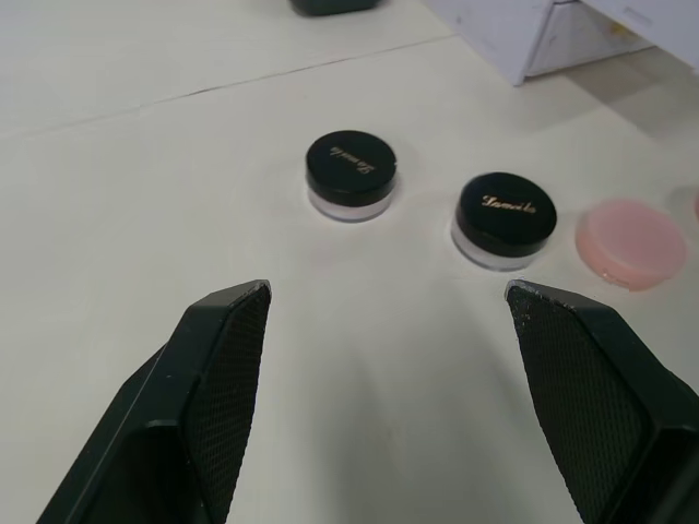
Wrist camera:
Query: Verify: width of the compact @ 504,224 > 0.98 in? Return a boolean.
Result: true
